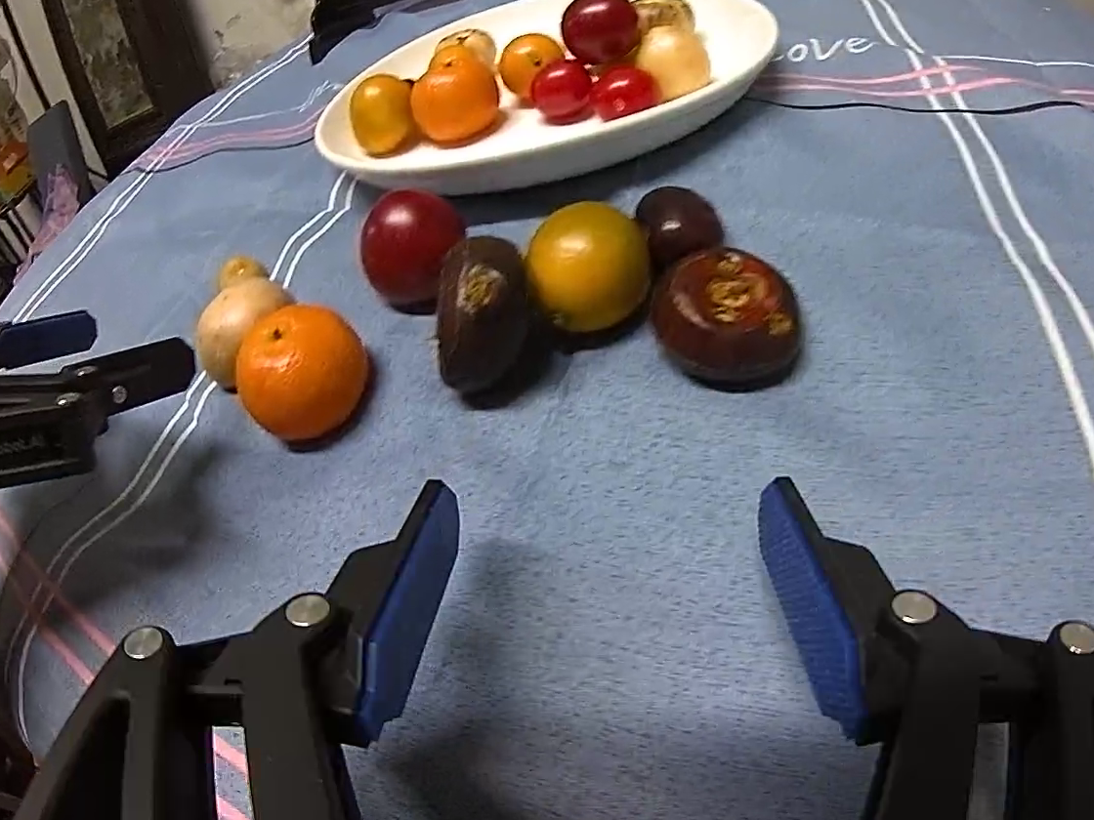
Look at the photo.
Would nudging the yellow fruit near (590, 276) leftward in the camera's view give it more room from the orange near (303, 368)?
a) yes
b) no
b
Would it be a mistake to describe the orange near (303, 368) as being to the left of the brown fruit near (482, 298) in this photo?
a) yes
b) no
b
